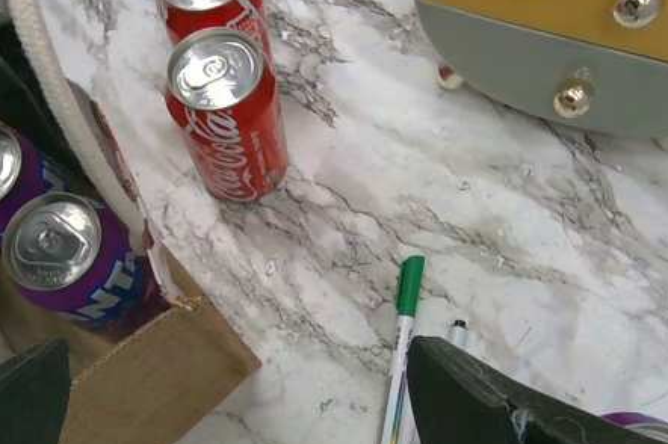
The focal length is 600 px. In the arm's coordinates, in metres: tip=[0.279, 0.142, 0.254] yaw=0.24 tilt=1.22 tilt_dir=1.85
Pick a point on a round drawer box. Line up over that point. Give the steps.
Round drawer box: pixel (581, 0)
Going straight down, the gripper lands at: (294, 430)
Gap right in the picture: about 0.162 m
Gap up in the picture: about 0.200 m
Picture right, in the arm's axes = (cos(yaw), sin(yaw)) = (cos(0.24), sin(0.24)) = (0.971, 0.238)
Picture up, in the arm's axes = (-sin(yaw), cos(yaw)) = (-0.238, 0.971)
Move = gap right * picture right + gap up * picture up = 0.162 * (0.971, 0.238) + 0.200 * (-0.238, 0.971) = (0.110, 0.233) m
Goal = tip + move = (0.279, 0.142) + (0.110, 0.233) = (0.389, 0.375) m
Distance to move = sqrt(0.110^2 + 0.233^2) = 0.258 m
Already lined up (within 0.02 m)? 0.258 >= 0.02, so no
